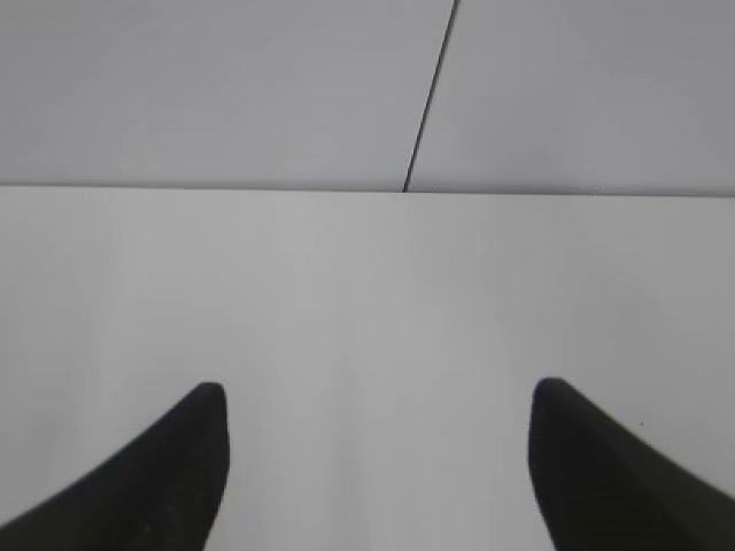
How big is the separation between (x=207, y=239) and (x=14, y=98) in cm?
15.1

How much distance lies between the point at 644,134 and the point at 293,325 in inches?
11.89

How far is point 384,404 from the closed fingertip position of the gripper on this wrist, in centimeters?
24.1

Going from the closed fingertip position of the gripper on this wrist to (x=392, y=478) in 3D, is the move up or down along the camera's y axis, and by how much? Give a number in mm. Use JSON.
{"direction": "down", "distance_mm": 92}

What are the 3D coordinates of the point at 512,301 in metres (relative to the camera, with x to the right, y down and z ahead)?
(0.106, 0.033, 0.415)

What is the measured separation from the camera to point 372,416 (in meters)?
0.348

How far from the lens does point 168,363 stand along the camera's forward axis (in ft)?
1.168

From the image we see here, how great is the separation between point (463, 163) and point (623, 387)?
199mm

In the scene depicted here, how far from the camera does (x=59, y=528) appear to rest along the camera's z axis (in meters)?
0.070

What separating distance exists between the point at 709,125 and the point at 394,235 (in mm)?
252

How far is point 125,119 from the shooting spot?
391 mm

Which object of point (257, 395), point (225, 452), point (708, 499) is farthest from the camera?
point (257, 395)

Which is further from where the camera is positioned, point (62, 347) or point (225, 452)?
point (62, 347)

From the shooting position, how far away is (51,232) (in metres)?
0.406

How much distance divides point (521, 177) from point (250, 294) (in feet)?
0.783

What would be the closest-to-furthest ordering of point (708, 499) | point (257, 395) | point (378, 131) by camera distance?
point (708, 499) → point (257, 395) → point (378, 131)

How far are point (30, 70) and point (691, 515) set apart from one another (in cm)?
40.6

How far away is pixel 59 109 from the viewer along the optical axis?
0.379 meters

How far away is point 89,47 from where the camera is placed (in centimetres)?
34.6

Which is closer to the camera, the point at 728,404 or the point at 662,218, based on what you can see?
the point at 728,404

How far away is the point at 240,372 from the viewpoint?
357mm

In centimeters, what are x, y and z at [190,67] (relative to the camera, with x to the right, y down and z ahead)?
(-11.3, -12.1, 36.2)

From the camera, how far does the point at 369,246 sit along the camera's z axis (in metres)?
0.434

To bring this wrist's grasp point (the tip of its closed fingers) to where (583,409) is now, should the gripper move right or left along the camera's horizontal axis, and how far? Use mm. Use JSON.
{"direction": "right", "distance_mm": 36}

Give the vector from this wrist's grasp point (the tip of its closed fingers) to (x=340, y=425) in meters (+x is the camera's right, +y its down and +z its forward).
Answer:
(-0.019, 0.066, 0.222)

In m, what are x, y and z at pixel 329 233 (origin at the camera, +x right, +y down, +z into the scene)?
(-0.030, -0.018, 0.437)

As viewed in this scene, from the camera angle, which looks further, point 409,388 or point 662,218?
point 662,218
